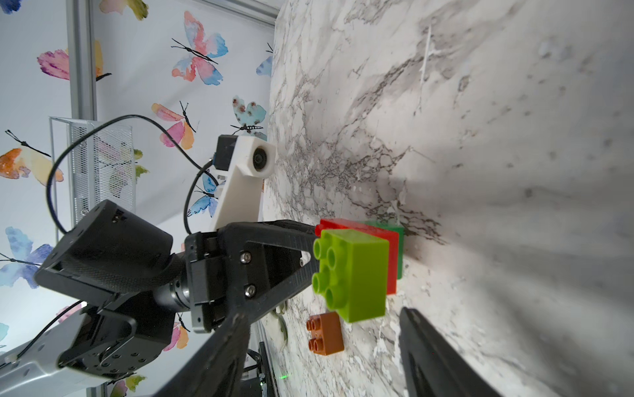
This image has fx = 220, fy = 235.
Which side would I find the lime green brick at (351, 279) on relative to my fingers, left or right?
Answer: Right.
